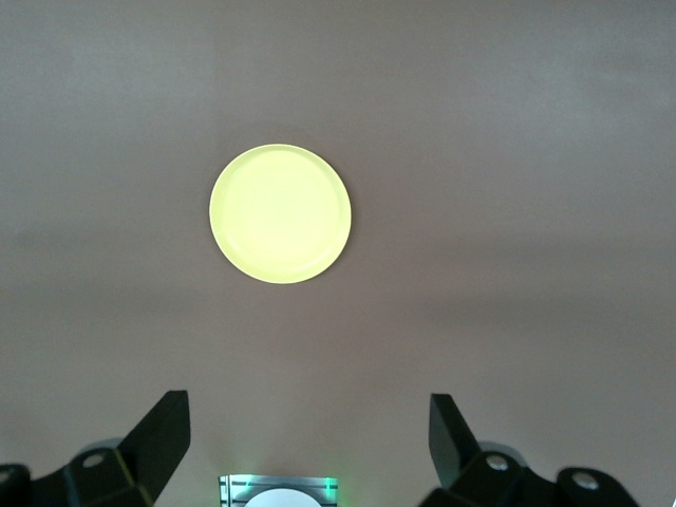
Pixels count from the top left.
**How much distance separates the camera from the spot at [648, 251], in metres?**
approximately 0.562 m

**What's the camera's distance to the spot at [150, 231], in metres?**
approximately 0.555 m

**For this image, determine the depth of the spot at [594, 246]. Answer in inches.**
approximately 22.1 in

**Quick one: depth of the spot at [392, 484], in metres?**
approximately 0.663 m

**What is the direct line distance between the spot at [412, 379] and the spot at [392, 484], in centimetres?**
approximately 19.5 cm

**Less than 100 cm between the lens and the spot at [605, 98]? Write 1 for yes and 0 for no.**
1

